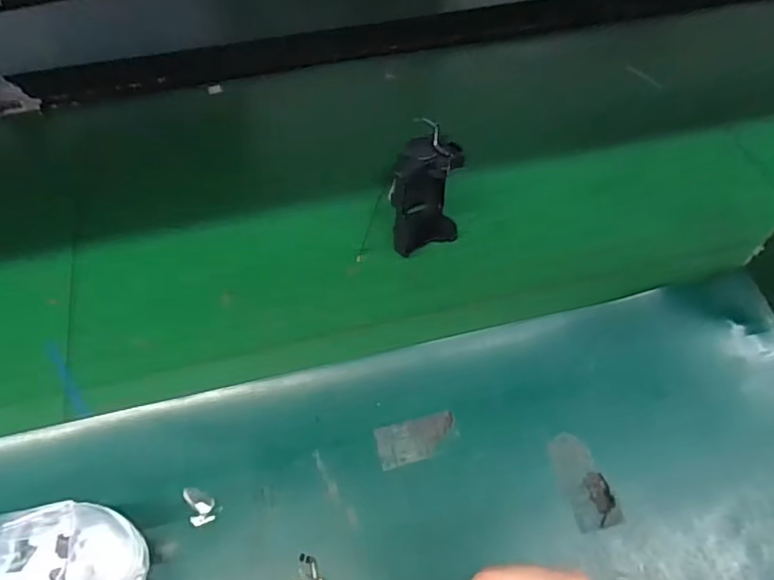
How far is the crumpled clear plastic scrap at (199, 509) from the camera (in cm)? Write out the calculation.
Opposite edges: (197, 488), (197, 527)
Actual span ≈ 2.0 cm
Apparent span = 527 - 488 = 39 px
Focal length ≈ 550 px
Depth = focal length · actual span / apparent span = 550 · 2.0 / 39 = 28.2 cm
